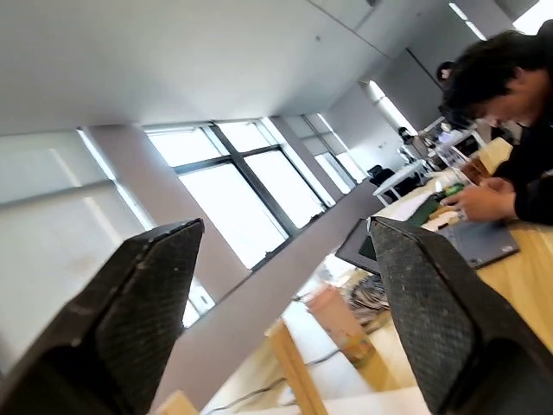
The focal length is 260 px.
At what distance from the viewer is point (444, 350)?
2.41 inches

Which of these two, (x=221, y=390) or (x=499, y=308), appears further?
(x=221, y=390)

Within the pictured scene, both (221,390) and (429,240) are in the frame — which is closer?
(429,240)

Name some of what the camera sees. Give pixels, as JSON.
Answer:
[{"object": "distant desk", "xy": [527, 281]}]

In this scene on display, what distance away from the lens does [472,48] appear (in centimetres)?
64.9

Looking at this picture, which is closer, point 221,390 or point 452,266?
point 452,266

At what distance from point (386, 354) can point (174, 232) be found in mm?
568

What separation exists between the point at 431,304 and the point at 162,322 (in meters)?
0.068

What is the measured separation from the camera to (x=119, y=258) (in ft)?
0.212

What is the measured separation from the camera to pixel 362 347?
0.563 meters

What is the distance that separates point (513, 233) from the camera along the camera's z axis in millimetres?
583

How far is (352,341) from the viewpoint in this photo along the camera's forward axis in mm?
560

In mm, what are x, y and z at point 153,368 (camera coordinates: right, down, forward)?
(-32, 38, 66)

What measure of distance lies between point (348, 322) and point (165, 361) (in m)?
0.565

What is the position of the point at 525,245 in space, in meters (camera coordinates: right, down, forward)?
(0.484, 0.056, 0.518)

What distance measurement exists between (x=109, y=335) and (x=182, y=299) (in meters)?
0.030

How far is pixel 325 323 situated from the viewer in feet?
1.850

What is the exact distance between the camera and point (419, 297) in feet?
0.223
